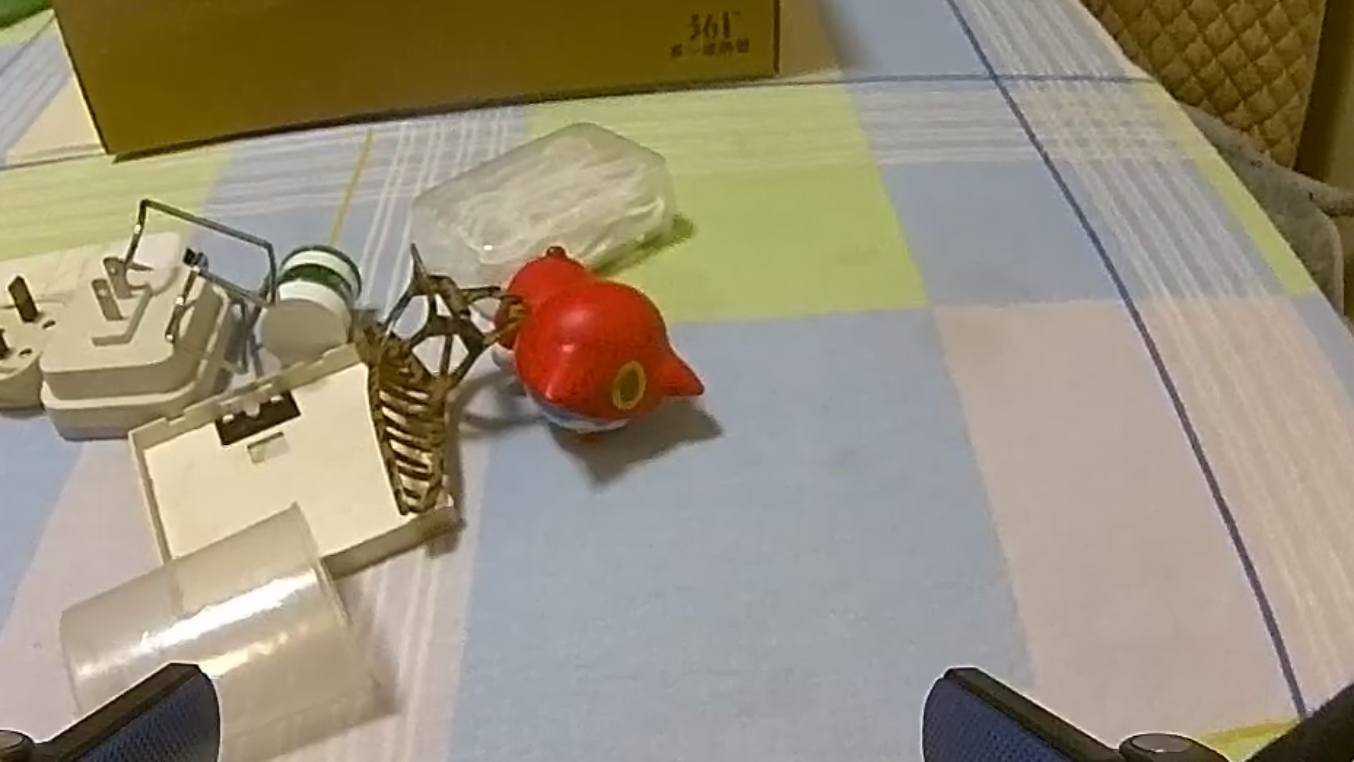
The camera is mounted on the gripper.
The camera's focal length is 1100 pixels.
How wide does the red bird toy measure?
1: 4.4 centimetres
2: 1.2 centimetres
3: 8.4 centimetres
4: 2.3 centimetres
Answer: 1
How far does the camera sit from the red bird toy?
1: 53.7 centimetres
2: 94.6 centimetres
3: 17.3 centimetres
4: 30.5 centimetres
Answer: 4
